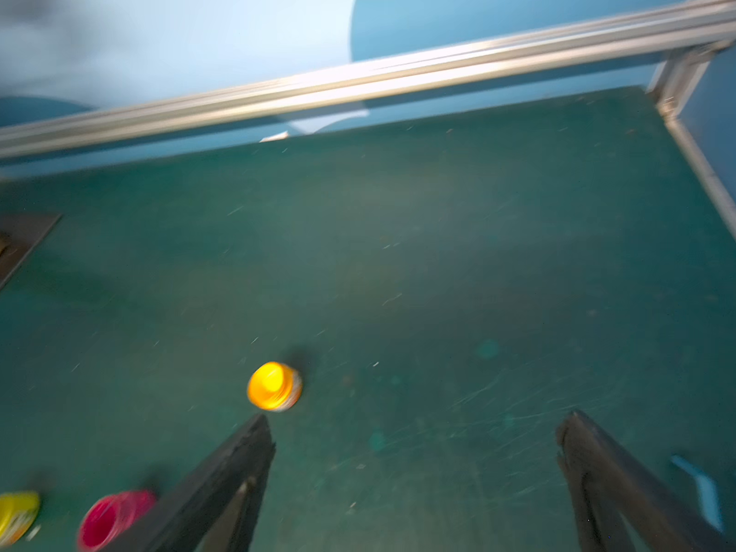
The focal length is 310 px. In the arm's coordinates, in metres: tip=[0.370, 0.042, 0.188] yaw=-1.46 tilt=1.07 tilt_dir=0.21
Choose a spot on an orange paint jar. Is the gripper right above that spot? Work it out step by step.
Orange paint jar: pixel (274, 386)
Going straight down, the gripper lands at: (451, 465)
Gap right in the picture ≈ -0.147 m
Gap up in the picture ≈ 0.052 m
Picture right, in the arm's axes = (cos(yaw), sin(yaw)) = (cos(-1.46), sin(-1.46)) = (0.111, -0.994)
Picture up, in the arm's axes = (-sin(yaw), cos(yaw)) = (0.994, 0.111)
Move = gap right * picture right + gap up * picture up = -0.147 * (0.111, -0.994) + 0.052 * (0.994, 0.111) = (0.035, 0.152) m
New position = tip + move = (0.370, 0.042) + (0.035, 0.152) = (0.405, 0.194) m
Distance to move = sqrt(0.035^2 + 0.152^2) = 0.156 m
Lined up (within 0.02 m)? 0.156 >= 0.02, so no
